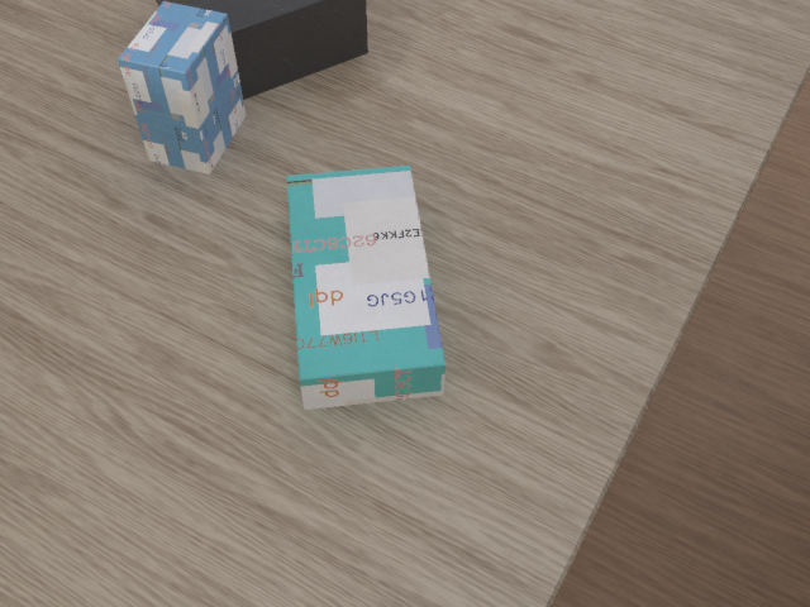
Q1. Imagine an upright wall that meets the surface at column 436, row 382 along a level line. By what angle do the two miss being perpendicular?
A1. 90 deg

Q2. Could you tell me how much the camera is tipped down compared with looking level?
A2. 53 deg

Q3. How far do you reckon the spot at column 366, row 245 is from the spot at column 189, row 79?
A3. 6 inches

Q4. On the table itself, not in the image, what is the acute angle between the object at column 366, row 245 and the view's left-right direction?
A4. 83 deg

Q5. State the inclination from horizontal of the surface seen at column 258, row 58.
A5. 90 deg

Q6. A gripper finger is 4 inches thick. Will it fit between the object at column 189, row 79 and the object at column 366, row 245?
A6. No

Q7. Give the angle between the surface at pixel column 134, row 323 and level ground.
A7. 0 deg

